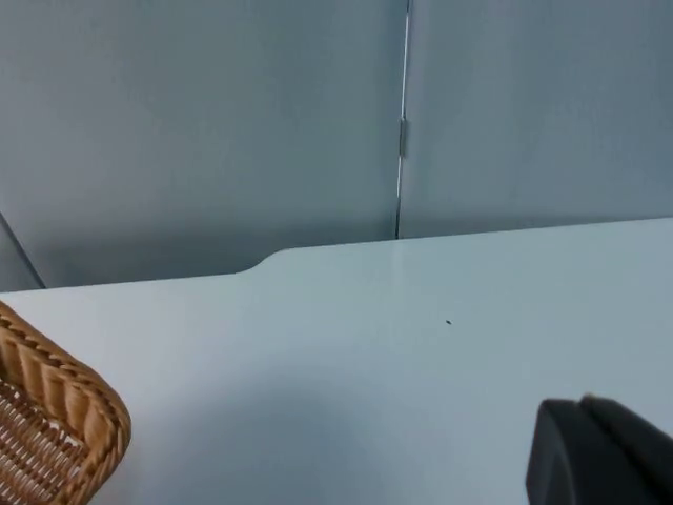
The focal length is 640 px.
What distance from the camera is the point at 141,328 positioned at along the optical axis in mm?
637

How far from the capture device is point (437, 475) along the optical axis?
1.698 feet

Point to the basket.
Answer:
(58,415)

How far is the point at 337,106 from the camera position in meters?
0.638

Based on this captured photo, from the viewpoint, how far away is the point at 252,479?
0.522 metres

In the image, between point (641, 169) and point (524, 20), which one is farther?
point (641, 169)

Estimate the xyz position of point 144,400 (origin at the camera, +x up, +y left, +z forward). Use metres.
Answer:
(-0.116, 0.171, 0.579)

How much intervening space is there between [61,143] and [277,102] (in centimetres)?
22.1

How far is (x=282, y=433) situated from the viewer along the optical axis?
0.549 m

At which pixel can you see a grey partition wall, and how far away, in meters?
(210, 126), 0.645 meters

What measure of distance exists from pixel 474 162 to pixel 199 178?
0.299 m

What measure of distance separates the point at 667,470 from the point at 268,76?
57.0 cm

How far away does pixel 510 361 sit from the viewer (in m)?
0.589

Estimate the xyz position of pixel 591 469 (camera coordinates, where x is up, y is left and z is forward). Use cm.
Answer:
(-2.8, -3.6, 9.2)

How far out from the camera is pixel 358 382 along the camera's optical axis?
0.581 m

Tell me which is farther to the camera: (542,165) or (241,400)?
(542,165)

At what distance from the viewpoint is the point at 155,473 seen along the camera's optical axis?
53.0 cm

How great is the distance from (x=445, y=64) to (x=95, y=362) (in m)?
0.436

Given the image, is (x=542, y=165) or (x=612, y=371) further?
(x=542, y=165)
